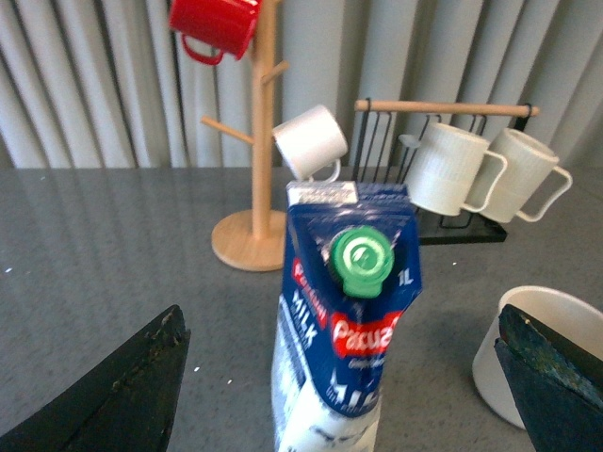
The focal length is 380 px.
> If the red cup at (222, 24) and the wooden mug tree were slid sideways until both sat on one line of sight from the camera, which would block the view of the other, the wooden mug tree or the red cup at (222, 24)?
the red cup
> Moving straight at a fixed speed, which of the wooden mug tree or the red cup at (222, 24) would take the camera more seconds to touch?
the wooden mug tree
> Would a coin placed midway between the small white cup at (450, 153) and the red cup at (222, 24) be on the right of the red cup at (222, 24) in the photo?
yes
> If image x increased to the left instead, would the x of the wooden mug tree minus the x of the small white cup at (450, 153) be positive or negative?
positive
